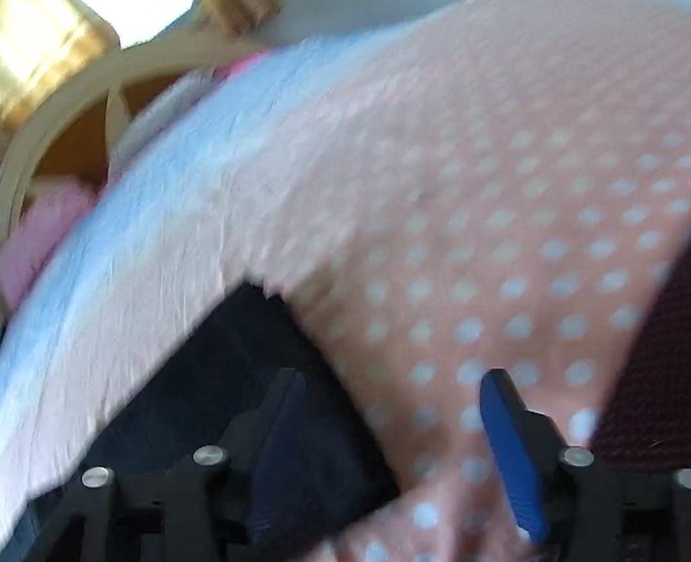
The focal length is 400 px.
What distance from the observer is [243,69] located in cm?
127.5

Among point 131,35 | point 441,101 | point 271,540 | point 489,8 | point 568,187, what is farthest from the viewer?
point 131,35

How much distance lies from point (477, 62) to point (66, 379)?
55.0 cm

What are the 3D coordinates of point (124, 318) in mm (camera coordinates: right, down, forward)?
(-230, 39, 372)

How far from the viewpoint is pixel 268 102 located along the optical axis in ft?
2.124

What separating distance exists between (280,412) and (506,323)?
0.091 meters

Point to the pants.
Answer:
(254,339)

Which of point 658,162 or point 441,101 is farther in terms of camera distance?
point 441,101

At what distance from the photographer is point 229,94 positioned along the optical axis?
1.021 meters

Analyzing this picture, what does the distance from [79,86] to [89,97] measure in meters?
0.082

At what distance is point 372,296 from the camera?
185 mm

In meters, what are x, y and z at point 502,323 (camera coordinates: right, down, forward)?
(0.059, 0.016, 0.143)

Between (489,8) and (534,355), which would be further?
(489,8)

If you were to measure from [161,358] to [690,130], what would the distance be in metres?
0.353

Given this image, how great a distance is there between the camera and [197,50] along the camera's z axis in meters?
1.550

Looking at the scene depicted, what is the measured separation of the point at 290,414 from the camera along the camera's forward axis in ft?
0.334

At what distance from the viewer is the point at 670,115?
0.153m

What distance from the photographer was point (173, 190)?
604 millimetres
